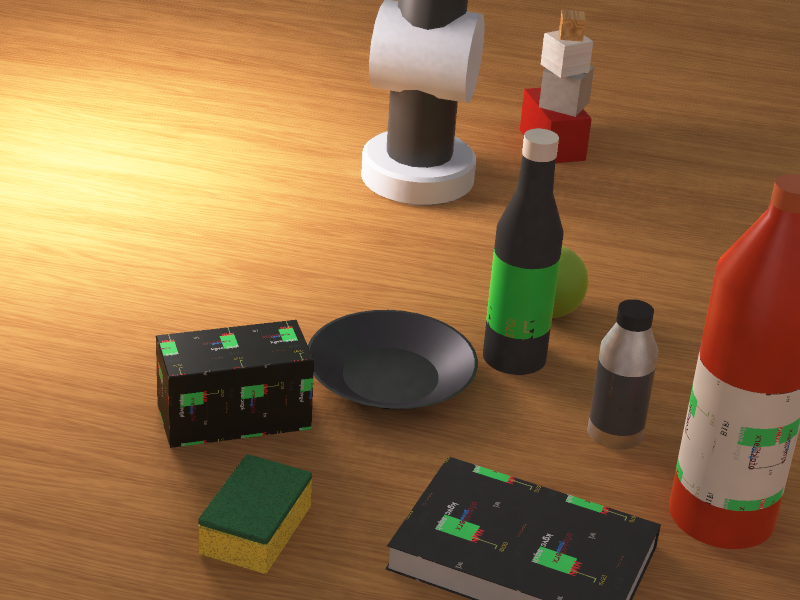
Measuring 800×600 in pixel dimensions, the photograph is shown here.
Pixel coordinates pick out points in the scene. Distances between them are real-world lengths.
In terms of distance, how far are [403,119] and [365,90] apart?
272mm

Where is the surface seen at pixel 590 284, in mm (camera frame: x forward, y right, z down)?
(1608, 193, -16)

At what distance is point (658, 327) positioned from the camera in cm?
154.9

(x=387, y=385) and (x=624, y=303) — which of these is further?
(x=387, y=385)

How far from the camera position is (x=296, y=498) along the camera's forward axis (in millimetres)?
1246

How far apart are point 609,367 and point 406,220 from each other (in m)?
0.42

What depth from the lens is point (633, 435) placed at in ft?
4.51

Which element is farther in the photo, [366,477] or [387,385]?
[387,385]

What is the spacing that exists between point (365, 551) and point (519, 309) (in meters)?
0.29

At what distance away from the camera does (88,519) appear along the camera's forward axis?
126.1 cm

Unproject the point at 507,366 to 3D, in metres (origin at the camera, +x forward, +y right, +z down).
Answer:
(1.463, 0.099, 0.061)

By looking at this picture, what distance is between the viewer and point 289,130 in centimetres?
185.5

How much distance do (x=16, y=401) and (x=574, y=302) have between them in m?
0.53

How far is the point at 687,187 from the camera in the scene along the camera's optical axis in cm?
179.7

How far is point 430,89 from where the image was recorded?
1.67 meters

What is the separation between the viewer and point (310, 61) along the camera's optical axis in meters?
2.02

